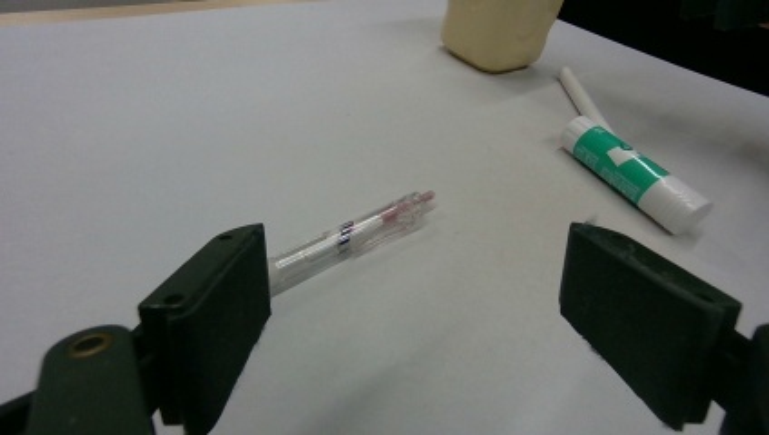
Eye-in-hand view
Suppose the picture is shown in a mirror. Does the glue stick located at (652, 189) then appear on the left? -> yes
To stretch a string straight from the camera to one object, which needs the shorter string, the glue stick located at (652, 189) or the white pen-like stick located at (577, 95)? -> the glue stick
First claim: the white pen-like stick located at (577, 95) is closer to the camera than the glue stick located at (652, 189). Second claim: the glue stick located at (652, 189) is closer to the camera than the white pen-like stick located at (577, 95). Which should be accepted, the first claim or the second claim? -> the second claim
